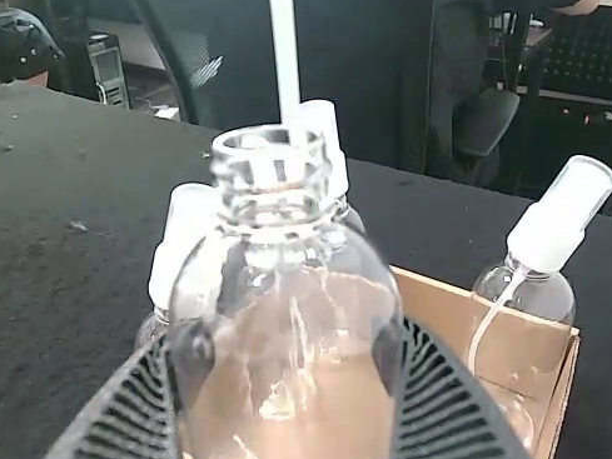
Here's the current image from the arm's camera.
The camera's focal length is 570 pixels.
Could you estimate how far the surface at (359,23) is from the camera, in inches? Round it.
24 inches

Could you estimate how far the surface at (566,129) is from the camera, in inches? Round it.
52 inches

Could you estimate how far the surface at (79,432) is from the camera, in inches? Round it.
4 inches

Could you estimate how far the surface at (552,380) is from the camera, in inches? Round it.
10 inches

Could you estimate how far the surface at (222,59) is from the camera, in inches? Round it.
29 inches

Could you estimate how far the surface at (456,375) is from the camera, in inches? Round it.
4 inches

